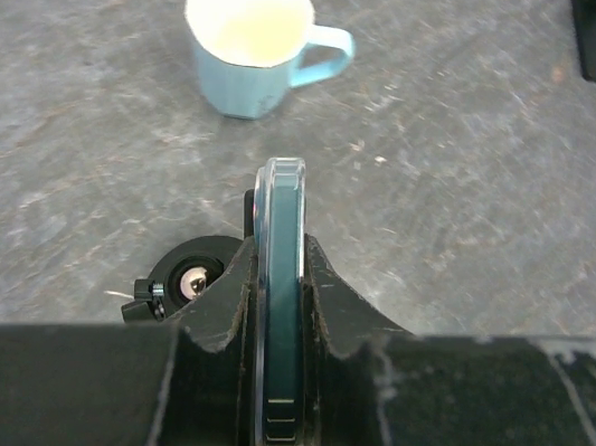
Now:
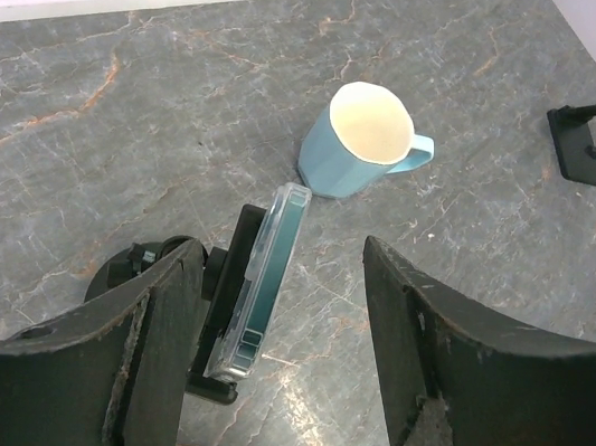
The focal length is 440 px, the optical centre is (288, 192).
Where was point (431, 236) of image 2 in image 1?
[380, 160]
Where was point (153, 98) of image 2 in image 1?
[34, 14]
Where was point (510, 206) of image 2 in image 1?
[498, 119]
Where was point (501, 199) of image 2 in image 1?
[486, 111]
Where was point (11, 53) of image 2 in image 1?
out of view
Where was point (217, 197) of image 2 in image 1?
[105, 124]
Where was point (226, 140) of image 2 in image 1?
[121, 57]
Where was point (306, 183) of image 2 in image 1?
[208, 101]
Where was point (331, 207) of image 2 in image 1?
[248, 130]
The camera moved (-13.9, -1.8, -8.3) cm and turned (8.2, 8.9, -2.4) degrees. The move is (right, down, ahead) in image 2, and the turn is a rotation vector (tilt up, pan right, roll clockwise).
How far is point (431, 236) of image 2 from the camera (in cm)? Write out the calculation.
In image 1: (380, 160)
Lens distortion: small
Corrected for the turn = (380, 160) rotated by (-8.2, -8.9, 2.4) degrees = (310, 226)
Disparity in x = 310 - 431 = -121 px
Pixels from centre = 310 - 288 = 22 px
Depth = (focal length * move right - pixels from centre * move ahead) / disparity = (440 * (-13.9) - 22 * (-8.3)) / (-121) = (-6116 - (-182.6)) / (-121) = -5933.4 / (-121) = 49.0 cm
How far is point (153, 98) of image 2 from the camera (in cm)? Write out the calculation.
In image 1: (34, 14)
Lens distortion: small
Corrected for the turn = (34, 14) rotated by (-8.2, -8.9, 2.4) degrees = (-43, 57)
Disparity in x = -43 - 153 = -196 px
Pixels from centre = -43 - 288 = -331 px
Depth = (focal length * move right - pixels from centre * move ahead) / disparity = (440 * (-13.9) - (-331) * (-8.3)) / (-196) = (-6116 - 2747.3) / (-196) = -8863.3 / (-196) = 45.2 cm
